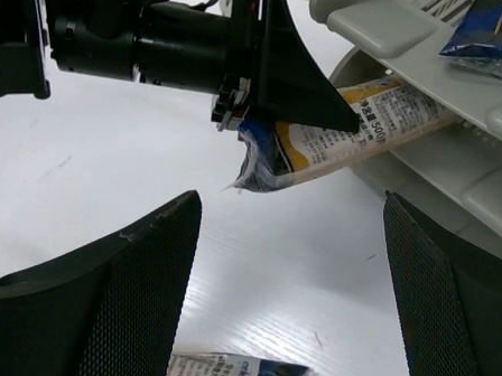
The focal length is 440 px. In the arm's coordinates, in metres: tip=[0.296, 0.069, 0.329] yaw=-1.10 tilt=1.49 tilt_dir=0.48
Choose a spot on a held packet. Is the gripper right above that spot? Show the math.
Held packet: pixel (365, 139)
Where the gripper would land: (353, 363)
Offset right in the picture ≈ 0.027 m
Offset up in the picture ≈ 0.120 m
Picture right, in the arm's axes = (cos(yaw), sin(yaw)) = (cos(-1.10), sin(-1.10)) = (0.454, -0.891)
Picture up, in the arm's axes = (-sin(yaw), cos(yaw)) = (0.891, 0.454)
Move = offset right * picture right + offset up * picture up = 0.027 * (0.454, -0.891) + 0.120 * (0.891, 0.454) = (0.119, 0.030) m
Goal = tip + move = (0.296, 0.069) + (0.119, 0.030) = (0.415, 0.099) m
Length of the move = sqrt(0.119^2 + 0.030^2) = 0.123 m
Lined up (within 0.02 m)? 0.123 >= 0.02, so no
